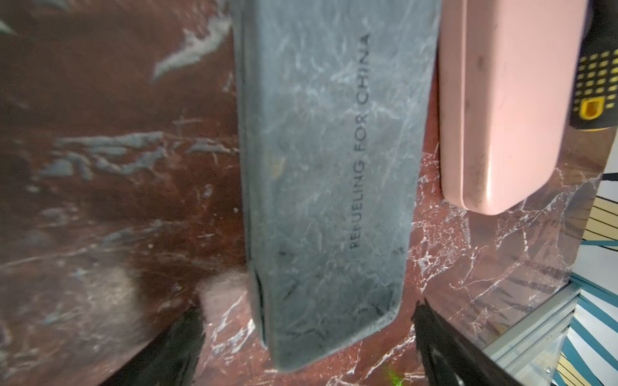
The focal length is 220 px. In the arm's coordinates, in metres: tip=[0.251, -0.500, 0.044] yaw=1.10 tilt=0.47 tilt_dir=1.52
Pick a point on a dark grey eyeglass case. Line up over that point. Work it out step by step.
Dark grey eyeglass case: pixel (328, 167)
Spot straight below the gripper: (308, 314)
Error right in the picture ≈ 0.002 m
Error up in the picture ≈ 0.063 m
Picture right, in the arm's axes = (cos(yaw), sin(yaw)) = (cos(1.10), sin(1.10)) = (0.454, 0.891)
Picture up, in the arm's axes = (-sin(yaw), cos(yaw)) = (-0.891, 0.454)
Move = error right × picture right + error up × picture up = 0.002 × (0.454, 0.891) + 0.063 × (-0.891, 0.454) = (-0.055, 0.030) m
New position = tip + move = (0.251, -0.500) + (-0.055, 0.030) = (0.196, -0.470) m
Length of the move = √((-0.055)² + 0.030²) = 0.063 m
Lined up to begin with (within 0.02 m)? 0.063 ≥ 0.02, so no
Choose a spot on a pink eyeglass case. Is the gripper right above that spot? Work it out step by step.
Pink eyeglass case: pixel (501, 116)
Spot straight below the gripper: (308, 314)
Error right in the picture ≈ 0.097 m
Error up in the picture ≈ 0.079 m
Picture right, in the arm's axes = (cos(yaw), sin(yaw)) = (cos(1.10), sin(1.10)) = (0.454, 0.891)
Picture up, in the arm's axes = (-sin(yaw), cos(yaw)) = (-0.891, 0.454)
Move = error right × picture right + error up × picture up = 0.097 × (0.454, 0.891) + 0.079 × (-0.891, 0.454) = (-0.026, 0.122) m
New position = tip + move = (0.251, -0.500) + (-0.026, 0.122) = (0.225, -0.378) m
Length of the move = √((-0.026)² + 0.122²) = 0.125 m
Lined up (within 0.02 m)? 0.125 ≥ 0.02, so no
